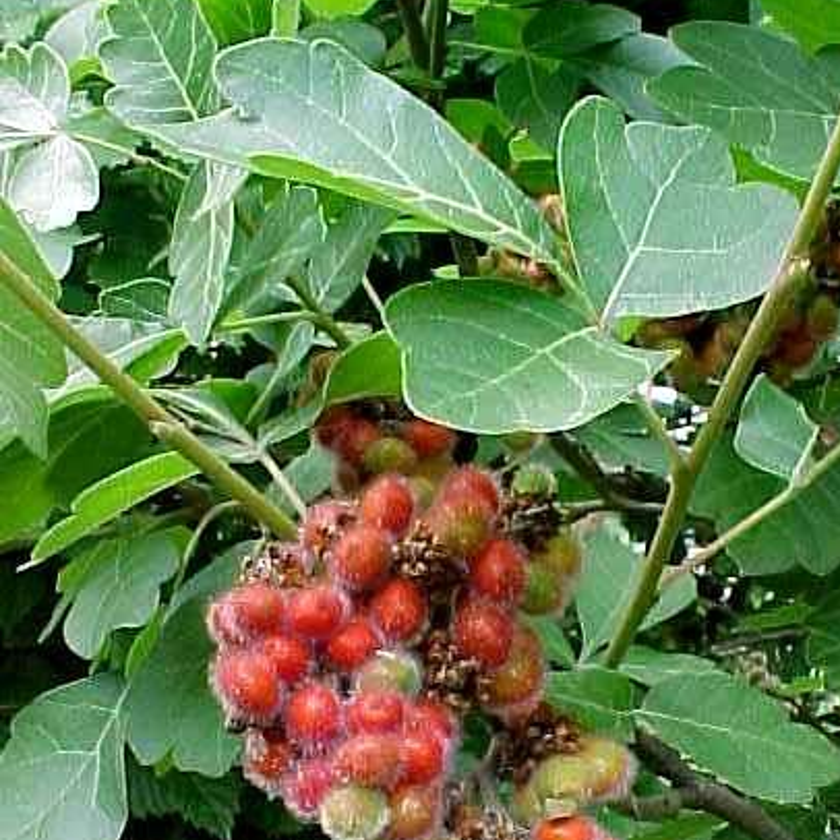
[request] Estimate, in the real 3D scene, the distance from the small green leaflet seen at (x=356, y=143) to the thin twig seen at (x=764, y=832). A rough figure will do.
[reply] 122 mm
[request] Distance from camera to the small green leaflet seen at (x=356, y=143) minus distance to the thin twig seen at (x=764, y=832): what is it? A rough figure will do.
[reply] -81 mm
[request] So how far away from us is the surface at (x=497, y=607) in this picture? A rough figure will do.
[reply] 268 mm
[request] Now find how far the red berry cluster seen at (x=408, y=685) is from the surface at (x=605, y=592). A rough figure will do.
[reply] 82 mm
